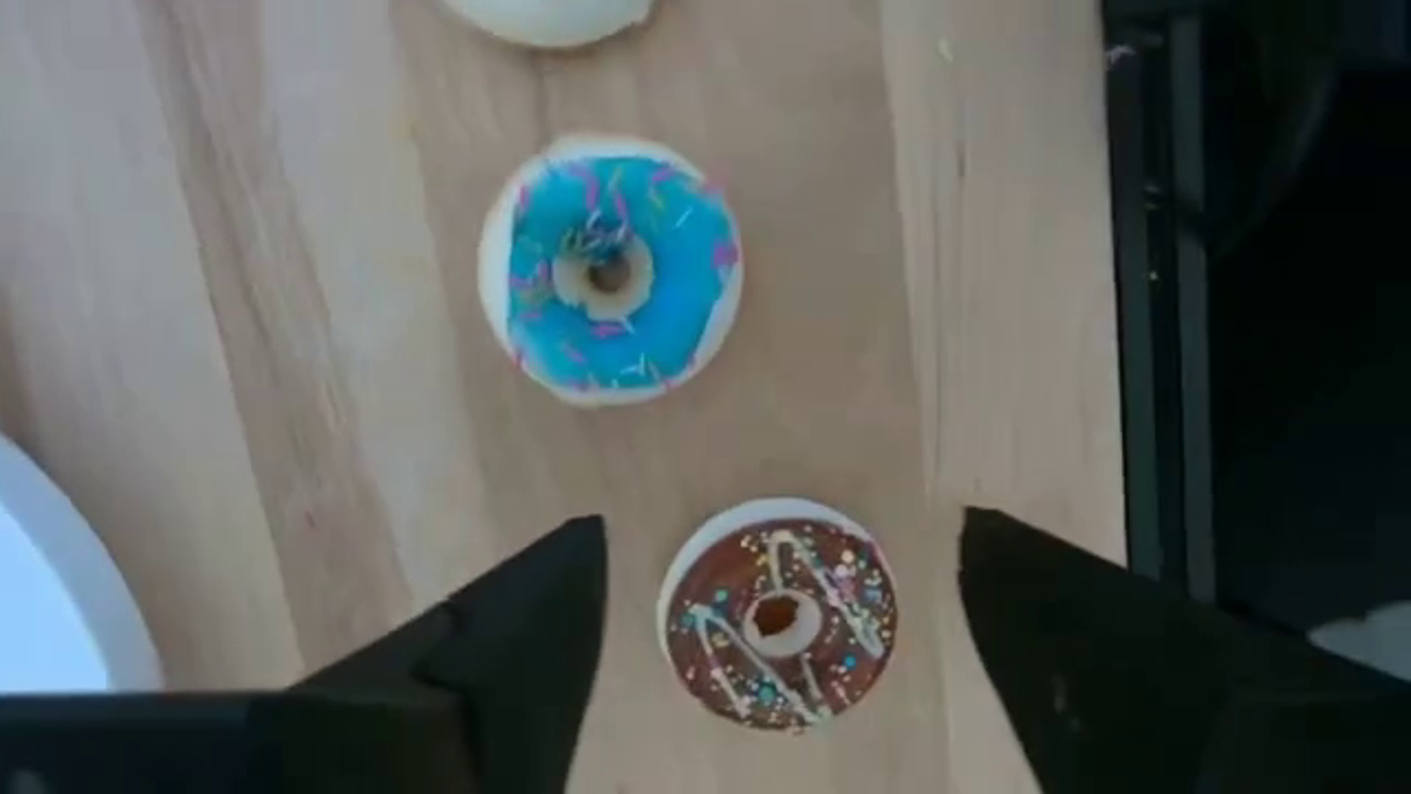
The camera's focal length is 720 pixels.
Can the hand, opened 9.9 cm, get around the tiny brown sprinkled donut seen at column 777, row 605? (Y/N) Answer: Y
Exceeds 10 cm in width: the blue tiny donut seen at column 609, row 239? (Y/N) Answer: N
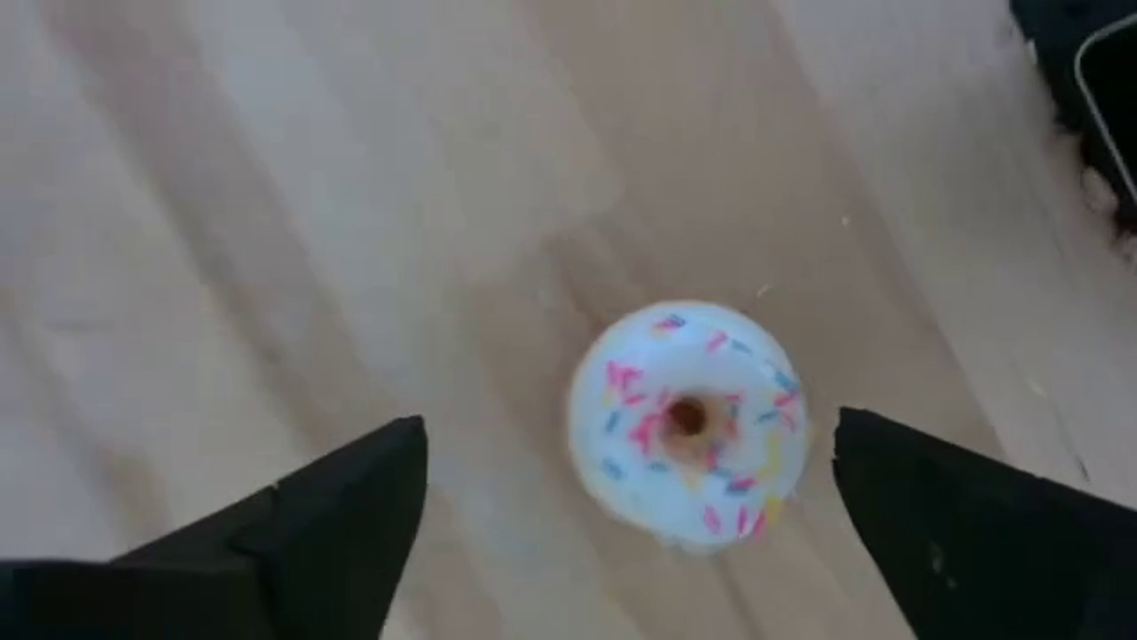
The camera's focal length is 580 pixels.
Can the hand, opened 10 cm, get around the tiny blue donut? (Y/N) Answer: Y
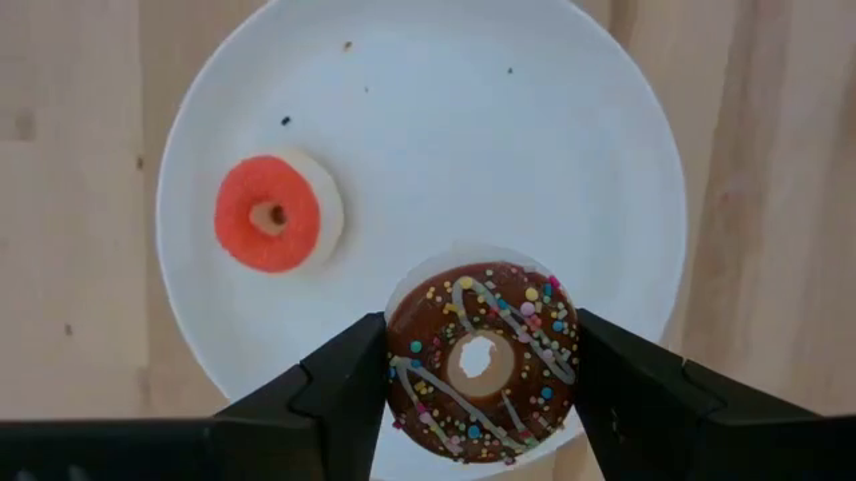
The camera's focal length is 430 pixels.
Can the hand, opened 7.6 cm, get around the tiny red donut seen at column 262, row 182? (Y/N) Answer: Y
